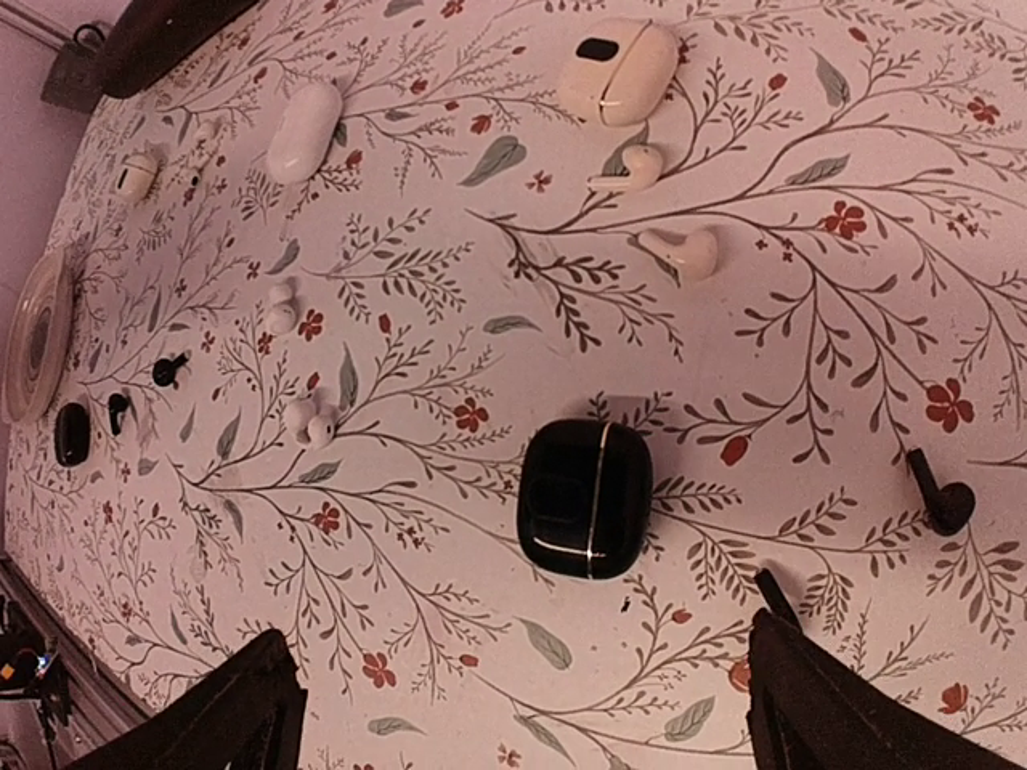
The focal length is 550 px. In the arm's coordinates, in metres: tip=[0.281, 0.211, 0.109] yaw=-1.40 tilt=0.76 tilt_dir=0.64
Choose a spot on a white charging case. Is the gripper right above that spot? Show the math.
White charging case: at (618, 72)
Going straight down, the gripper lands at: (632, 583)
Offset right in the picture ≈ 0.017 m, ignoring height (the point only appears left of the landing spot because of the viewpoint)
Offset up in the picture ≈ 0.190 m
Picture right, in the arm's axes = (cos(yaw), sin(yaw)) = (cos(-1.40), sin(-1.40)) = (0.170, -0.985)
Picture up, in the arm's axes = (-sin(yaw), cos(yaw)) = (0.985, 0.170)
Move = offset right * picture right + offset up * picture up = 0.017 * (0.170, -0.985) + 0.190 * (0.985, 0.170) = (0.190, 0.016) m
Goal = tip + move = (0.281, 0.211) + (0.190, 0.016) = (0.471, 0.227) m
Length of the move = sqrt(0.190^2 + 0.016^2) = 0.191 m
Lined up (within 0.02 m)? 0.191 >= 0.02, so no
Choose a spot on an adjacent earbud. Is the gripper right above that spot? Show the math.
Adjacent earbud: at (644, 161)
Going straight down, the gripper lands at: (632, 583)
Offset right in the picture ≈ 0.018 m
Offset up in the picture ≈ 0.154 m
Picture right, in the arm's axes = (cos(yaw), sin(yaw)) = (cos(-1.40), sin(-1.40)) = (0.170, -0.985)
Picture up, in the arm's axes = (-sin(yaw), cos(yaw)) = (0.985, 0.170)
Move = offset right * picture right + offset up * picture up = 0.018 * (0.170, -0.985) + 0.154 * (0.985, 0.170) = (0.155, 0.008) m
Goal = tip + move = (0.281, 0.211) + (0.155, 0.008) = (0.436, 0.219) m
Length of the move = sqrt(0.155^2 + 0.008^2) = 0.155 m
Lined up (within 0.02 m)? 0.155 >= 0.02, so no
